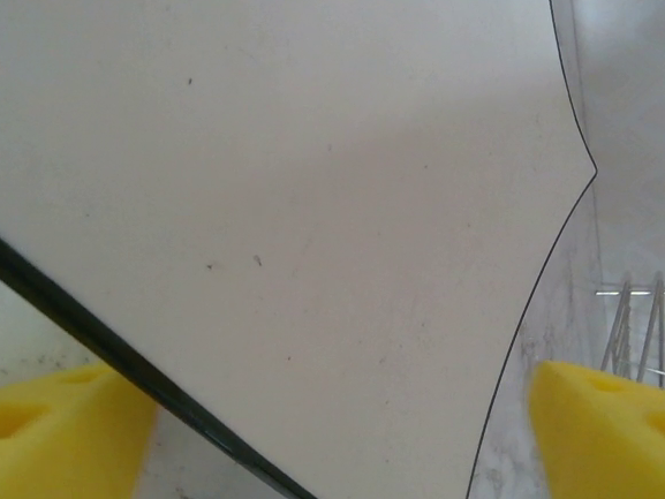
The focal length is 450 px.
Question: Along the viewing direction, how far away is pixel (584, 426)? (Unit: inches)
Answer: About 2.9 inches.

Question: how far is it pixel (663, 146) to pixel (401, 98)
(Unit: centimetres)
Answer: About 28.8 centimetres.

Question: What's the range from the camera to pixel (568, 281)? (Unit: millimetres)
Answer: About 355 millimetres.

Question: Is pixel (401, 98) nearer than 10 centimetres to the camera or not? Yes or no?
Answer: No.

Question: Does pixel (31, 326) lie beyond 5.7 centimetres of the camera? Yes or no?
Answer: Yes.

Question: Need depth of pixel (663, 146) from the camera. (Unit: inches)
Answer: About 12.7 inches.

